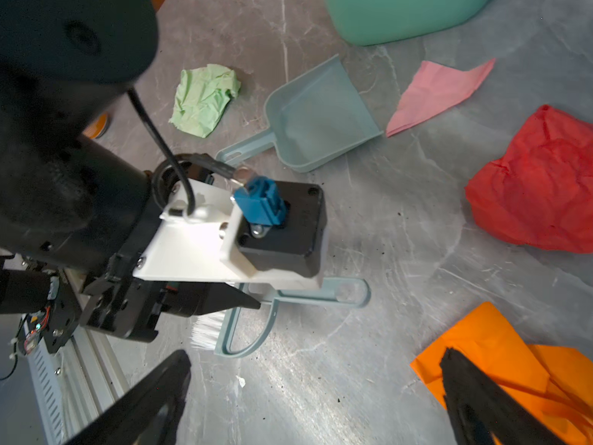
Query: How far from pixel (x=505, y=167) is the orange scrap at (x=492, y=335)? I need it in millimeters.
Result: ~118 millimetres
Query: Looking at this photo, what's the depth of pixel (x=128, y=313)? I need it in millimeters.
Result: ~130 millimetres
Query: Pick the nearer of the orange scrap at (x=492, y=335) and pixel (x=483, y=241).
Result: The orange scrap at (x=492, y=335)
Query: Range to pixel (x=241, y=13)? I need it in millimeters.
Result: ~444 millimetres
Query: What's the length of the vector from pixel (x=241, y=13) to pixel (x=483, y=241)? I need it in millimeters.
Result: ~495 millimetres
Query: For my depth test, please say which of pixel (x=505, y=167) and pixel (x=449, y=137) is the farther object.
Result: Pixel (x=449, y=137)
